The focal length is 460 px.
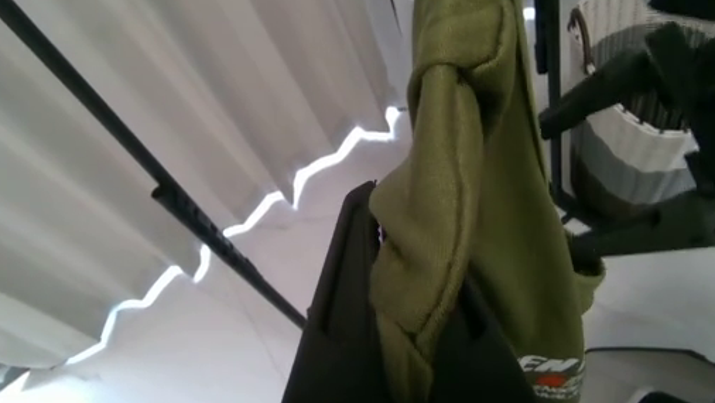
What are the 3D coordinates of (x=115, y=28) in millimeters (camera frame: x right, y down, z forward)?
(-580, -414, 1081)

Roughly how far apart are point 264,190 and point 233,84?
1.326 feet

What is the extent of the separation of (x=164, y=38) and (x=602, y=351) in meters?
1.181

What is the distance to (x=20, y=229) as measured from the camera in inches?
47.42

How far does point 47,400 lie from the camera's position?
1411 mm

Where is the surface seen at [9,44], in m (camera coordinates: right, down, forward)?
(-0.764, -0.345, 0.978)

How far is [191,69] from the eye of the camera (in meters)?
1.229

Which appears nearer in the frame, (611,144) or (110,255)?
(611,144)

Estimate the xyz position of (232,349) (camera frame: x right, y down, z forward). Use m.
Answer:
(-0.366, 0.435, 1.324)

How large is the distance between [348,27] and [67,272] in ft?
3.714

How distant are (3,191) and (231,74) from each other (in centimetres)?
66.0

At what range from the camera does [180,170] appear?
1.384 metres

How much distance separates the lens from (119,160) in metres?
1.264

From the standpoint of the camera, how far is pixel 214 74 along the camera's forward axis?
127.3 centimetres

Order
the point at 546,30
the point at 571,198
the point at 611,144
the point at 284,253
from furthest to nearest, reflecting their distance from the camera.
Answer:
1. the point at 284,253
2. the point at 571,198
3. the point at 611,144
4. the point at 546,30

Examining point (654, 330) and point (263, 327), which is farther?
point (263, 327)

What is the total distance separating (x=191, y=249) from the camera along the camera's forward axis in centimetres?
155.3

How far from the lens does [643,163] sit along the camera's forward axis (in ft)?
2.888

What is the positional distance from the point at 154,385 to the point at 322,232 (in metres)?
0.680

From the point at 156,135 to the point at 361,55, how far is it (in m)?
0.669

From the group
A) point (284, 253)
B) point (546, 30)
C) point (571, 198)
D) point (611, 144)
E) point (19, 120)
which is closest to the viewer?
point (546, 30)

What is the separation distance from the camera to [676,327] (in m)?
1.009

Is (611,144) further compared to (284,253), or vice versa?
(284,253)
